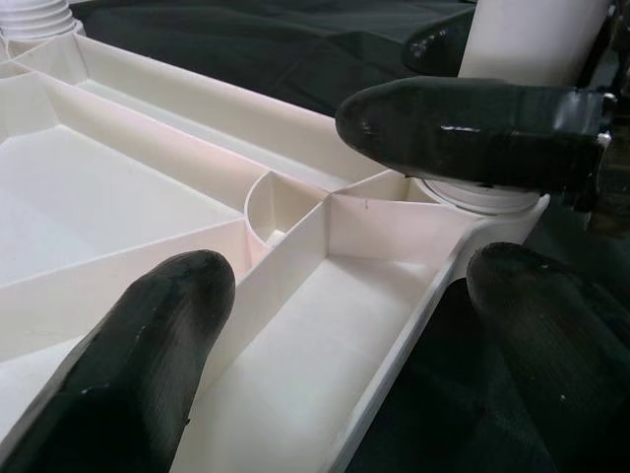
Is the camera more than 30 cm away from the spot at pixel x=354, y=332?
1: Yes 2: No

2

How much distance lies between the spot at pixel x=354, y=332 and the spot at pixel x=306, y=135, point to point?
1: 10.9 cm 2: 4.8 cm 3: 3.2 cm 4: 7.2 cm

1

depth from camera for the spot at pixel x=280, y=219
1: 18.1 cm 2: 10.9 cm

1

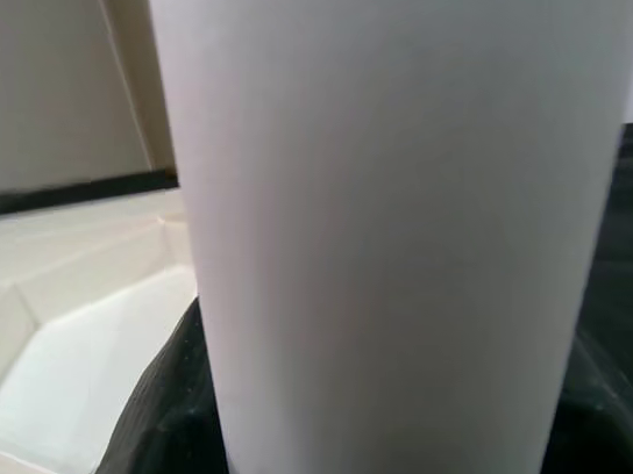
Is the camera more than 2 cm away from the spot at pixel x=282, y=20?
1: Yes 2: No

1

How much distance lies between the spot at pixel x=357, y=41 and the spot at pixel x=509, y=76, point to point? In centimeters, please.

1.4 cm.

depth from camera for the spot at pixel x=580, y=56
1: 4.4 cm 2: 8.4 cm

1

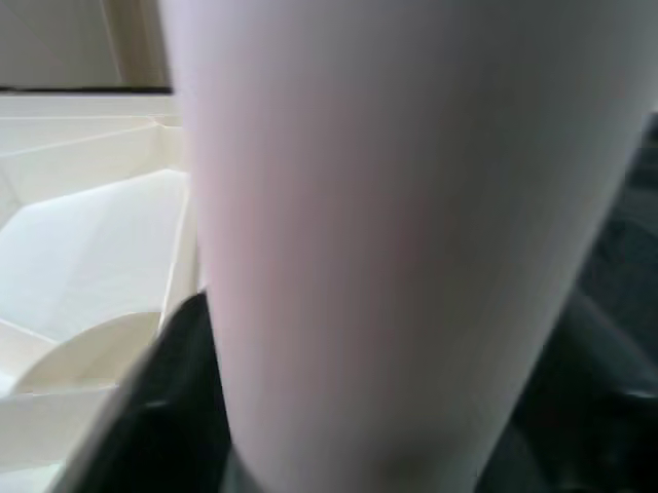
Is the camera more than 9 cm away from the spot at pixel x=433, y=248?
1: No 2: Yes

1

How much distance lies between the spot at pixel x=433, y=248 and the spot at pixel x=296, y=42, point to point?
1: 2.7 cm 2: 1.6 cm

1

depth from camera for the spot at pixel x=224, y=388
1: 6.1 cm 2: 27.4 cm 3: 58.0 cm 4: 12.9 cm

1

